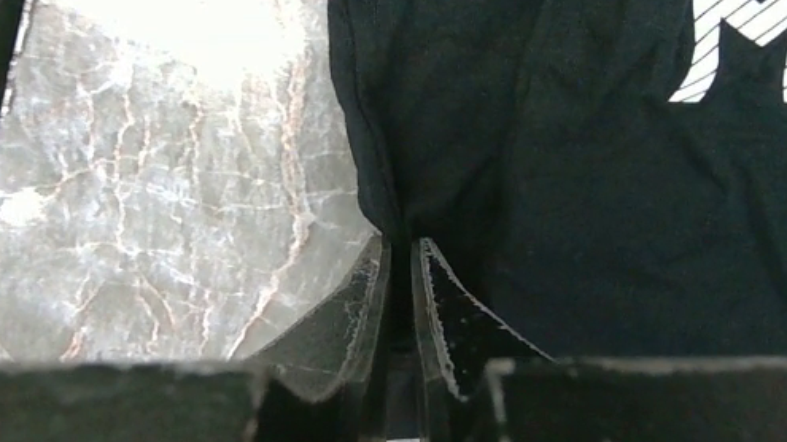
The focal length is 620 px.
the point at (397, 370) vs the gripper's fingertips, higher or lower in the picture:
lower
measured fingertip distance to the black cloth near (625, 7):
3 inches
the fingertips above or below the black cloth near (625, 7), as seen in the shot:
below
